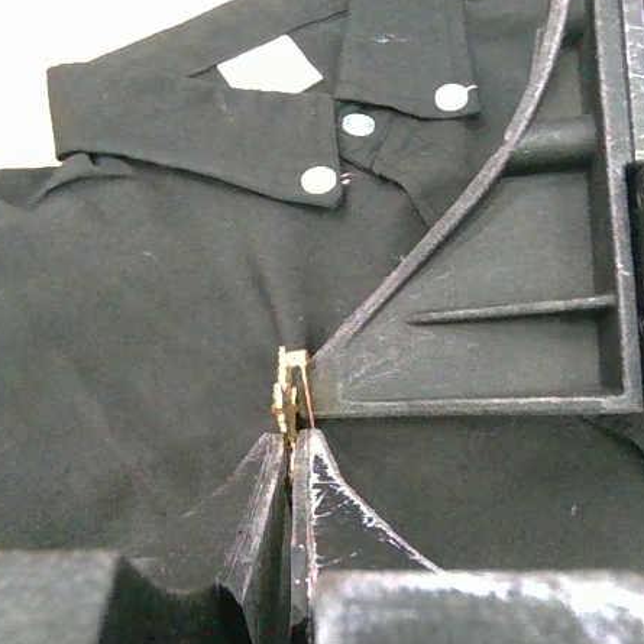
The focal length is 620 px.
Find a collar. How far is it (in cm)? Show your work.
Pixel: (246, 138)
Edges: (49, 96), (476, 96)
Size in pixels = 476 - 49 = 427 px
Actual size ~ 15.8 cm
Distance = focal length * actual size / size in pixels = 620 * 15.8 / 427 = 22.9 cm
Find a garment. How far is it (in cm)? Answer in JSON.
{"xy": [16, 403], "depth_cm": 16.7}
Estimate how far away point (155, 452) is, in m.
0.17
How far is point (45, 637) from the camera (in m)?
0.03
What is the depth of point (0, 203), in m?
0.19
